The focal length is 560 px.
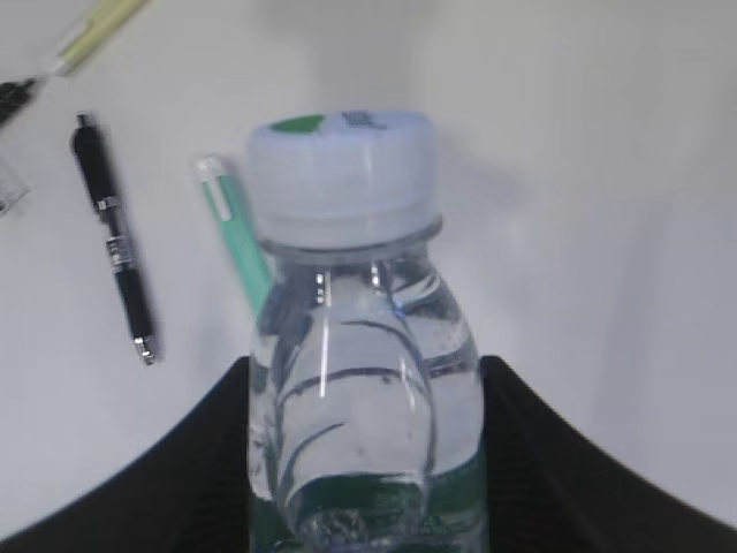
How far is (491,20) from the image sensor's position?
1.005 ft

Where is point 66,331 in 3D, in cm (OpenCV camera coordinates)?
(-17.3, 4.3, 32.4)

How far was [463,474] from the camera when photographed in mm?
100

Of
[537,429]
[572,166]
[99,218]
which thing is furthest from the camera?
[99,218]

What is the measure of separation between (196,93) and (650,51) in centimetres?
24.6

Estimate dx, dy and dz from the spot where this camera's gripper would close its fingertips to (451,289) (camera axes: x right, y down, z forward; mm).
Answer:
(45, -7, 181)

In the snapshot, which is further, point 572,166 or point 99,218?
point 99,218

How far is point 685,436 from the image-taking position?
0.937ft

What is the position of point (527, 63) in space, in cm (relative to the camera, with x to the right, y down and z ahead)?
(8.4, -10.2, 30.3)

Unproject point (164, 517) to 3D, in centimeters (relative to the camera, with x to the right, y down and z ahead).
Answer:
(-2.4, 3.0, 6.6)

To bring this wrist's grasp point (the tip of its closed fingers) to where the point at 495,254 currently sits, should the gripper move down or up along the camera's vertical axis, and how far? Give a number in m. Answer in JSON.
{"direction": "up", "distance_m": 0.026}

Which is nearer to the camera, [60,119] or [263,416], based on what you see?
[263,416]

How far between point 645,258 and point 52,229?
1.072ft

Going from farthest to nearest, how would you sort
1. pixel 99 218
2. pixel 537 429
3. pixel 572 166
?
pixel 99 218
pixel 572 166
pixel 537 429

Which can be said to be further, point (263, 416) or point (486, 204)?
point (486, 204)

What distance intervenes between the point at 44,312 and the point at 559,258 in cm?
28.9

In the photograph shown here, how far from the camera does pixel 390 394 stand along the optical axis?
0.10 meters

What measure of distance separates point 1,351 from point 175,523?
326 mm

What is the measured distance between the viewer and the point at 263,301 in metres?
0.30

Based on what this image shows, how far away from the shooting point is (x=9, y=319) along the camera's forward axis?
12.93 inches

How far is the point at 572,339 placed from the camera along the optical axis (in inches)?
11.59

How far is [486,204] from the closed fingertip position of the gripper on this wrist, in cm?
19.9

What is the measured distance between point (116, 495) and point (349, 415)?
40 millimetres

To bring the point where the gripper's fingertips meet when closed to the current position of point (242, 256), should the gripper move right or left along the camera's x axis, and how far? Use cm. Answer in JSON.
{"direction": "left", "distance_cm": 6.8}

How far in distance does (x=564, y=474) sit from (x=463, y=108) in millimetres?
256

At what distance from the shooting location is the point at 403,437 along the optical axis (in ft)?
0.32

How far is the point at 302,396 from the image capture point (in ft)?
0.33
